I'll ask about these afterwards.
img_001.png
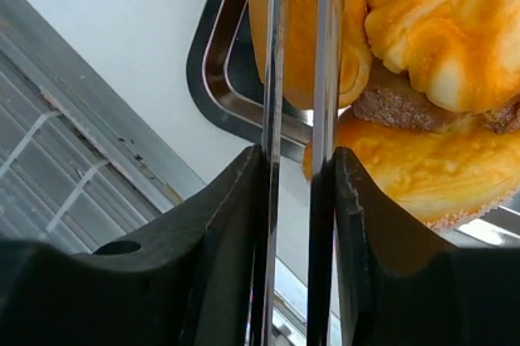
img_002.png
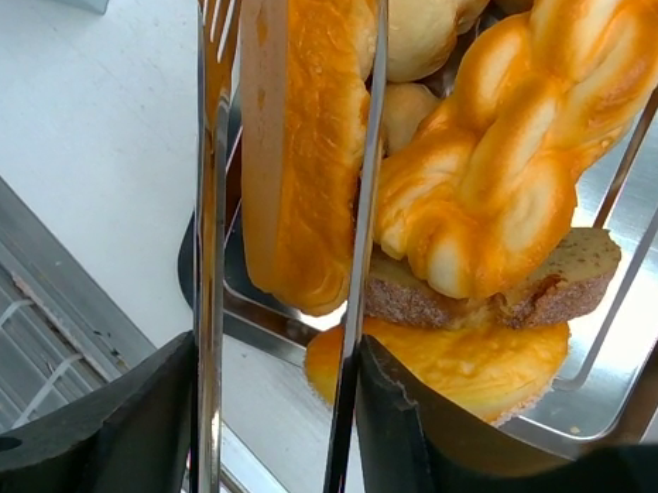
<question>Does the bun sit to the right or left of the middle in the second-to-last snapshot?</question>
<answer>right</answer>
